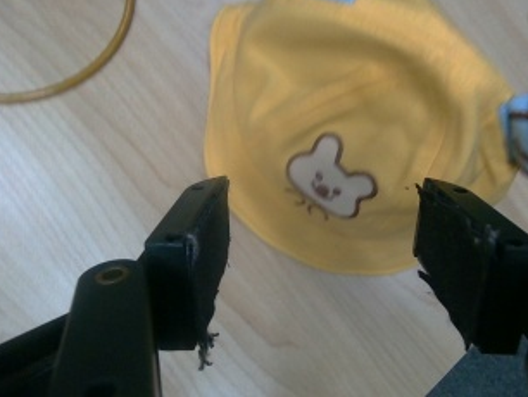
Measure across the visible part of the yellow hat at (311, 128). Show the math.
Real size ≈ 16.9 cm
Opposite edges: (207, 128), (501, 128)
Size in pixels = 501 - 207 = 294 px
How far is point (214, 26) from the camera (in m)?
0.252
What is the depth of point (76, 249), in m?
0.235
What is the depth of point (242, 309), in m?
0.249
